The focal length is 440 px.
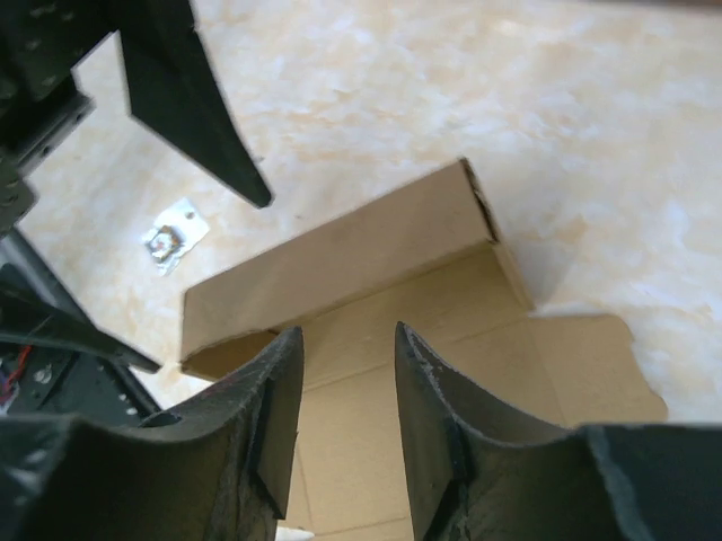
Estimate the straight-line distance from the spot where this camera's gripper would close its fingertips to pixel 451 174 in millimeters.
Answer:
101

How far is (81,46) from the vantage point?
0.492 feet

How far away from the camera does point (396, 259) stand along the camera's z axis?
20.2 cm

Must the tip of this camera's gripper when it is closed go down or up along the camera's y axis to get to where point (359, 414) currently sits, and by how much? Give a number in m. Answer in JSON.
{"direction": "down", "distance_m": 0.072}

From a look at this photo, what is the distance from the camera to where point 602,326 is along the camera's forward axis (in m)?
0.245

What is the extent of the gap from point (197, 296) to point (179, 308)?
148 millimetres

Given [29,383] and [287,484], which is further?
[29,383]

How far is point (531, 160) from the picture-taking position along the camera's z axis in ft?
0.942

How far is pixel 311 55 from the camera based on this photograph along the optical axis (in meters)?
0.400

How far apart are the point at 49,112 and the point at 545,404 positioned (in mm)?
278

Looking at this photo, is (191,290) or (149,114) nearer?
(149,114)

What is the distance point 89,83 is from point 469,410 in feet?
2.186

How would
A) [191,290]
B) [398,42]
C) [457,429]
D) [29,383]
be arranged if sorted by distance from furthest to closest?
[29,383] > [398,42] > [191,290] > [457,429]

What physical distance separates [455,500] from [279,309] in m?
0.169

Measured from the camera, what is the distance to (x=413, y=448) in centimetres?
10.3

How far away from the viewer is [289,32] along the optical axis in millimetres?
423

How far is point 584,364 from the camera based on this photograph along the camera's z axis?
0.244 m

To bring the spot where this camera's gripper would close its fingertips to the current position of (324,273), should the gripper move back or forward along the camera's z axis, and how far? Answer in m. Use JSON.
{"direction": "forward", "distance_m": 0.071}

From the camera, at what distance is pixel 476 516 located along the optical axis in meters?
0.060

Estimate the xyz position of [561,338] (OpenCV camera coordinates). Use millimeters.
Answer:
(115, 37, 252)

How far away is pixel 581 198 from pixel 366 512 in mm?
234

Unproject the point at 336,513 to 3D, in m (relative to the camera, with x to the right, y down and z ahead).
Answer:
(-0.015, 0.153, 0.281)

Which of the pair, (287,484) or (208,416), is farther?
(287,484)

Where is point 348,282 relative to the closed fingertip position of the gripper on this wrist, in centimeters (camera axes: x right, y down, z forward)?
(-0.2, -1.6, 6.1)

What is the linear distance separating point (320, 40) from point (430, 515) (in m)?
0.414

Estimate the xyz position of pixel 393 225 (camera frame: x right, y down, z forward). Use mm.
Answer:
(15, -23, 212)

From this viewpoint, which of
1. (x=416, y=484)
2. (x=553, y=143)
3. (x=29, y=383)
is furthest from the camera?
(x=29, y=383)
